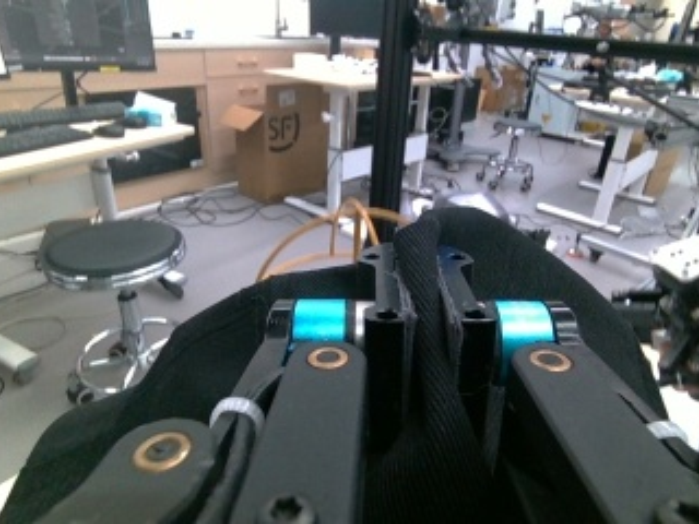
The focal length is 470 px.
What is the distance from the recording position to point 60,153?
129.4 cm

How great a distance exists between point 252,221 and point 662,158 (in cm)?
279.4

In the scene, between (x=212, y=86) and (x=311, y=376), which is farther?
(x=212, y=86)

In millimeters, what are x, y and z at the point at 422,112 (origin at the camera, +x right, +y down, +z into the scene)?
(468, -953, 2994)

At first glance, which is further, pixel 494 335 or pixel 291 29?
pixel 291 29

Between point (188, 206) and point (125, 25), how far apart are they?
45.17 inches

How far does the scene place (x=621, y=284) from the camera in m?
2.094

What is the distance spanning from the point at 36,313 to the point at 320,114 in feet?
5.631

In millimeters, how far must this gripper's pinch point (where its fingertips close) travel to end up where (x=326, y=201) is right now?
2669

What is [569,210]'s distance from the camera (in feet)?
9.534

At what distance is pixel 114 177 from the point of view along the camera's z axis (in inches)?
97.72

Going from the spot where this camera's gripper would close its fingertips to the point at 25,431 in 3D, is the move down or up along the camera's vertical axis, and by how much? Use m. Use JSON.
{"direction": "down", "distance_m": 0.435}

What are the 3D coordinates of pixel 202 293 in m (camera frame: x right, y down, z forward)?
(-0.572, 0.123, 1.857)

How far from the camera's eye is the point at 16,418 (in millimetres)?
1284

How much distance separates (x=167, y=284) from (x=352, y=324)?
1.871 m

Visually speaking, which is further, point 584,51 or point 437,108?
point 437,108

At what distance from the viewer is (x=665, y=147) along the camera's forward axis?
133.9 cm

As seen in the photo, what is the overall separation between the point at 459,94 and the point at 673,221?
1781mm

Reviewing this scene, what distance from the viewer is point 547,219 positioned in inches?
109.72

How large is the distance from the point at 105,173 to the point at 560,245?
211.3 centimetres

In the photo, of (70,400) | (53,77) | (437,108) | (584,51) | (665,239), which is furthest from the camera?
(437,108)

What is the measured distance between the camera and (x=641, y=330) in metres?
0.446

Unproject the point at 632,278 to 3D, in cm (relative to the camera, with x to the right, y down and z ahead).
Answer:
(132.1, 7.7, 215.9)

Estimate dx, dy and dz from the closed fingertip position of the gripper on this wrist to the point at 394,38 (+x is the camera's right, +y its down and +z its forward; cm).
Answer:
(11.9, -66.5, 127.0)

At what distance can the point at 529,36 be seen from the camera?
3.665 ft

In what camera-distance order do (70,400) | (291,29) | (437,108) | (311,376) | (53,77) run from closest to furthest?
(311,376) → (70,400) → (53,77) → (291,29) → (437,108)

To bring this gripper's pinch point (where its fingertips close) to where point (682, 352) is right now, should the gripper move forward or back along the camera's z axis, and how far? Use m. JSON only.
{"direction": "forward", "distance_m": 0.283}
